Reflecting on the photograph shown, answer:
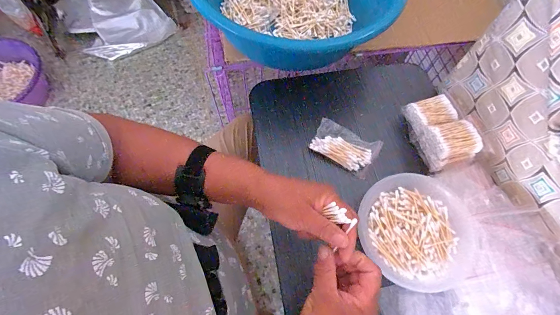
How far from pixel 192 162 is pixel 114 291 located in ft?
0.568

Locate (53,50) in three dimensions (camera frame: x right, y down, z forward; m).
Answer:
(-0.918, -0.432, 1.167)

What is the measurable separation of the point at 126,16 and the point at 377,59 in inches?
41.84

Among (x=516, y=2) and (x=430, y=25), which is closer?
(x=516, y=2)

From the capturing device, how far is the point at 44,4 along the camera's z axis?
3.770 feet

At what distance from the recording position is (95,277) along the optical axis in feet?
0.648

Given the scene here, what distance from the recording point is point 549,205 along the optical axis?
432 mm

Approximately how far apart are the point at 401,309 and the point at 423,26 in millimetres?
765

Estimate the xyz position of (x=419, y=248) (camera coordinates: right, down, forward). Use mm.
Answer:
(203, 133, 422)

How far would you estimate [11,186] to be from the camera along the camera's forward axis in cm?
17.7

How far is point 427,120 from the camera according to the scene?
1.670 feet

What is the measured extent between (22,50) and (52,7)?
0.208 meters

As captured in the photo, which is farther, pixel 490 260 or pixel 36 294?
pixel 490 260

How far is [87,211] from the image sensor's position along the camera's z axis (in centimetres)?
21.0

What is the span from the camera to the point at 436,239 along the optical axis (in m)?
0.428

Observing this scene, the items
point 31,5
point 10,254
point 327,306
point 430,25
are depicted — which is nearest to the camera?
point 10,254

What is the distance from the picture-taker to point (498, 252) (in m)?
0.424

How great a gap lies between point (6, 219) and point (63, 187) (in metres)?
0.037

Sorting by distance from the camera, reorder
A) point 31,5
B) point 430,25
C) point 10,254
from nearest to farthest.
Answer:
1. point 10,254
2. point 430,25
3. point 31,5

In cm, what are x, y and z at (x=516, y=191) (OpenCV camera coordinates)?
(40.0, 5.8, 48.8)

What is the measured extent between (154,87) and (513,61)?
112.9 cm

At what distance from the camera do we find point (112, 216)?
0.750 feet

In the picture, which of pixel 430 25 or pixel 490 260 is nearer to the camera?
pixel 490 260
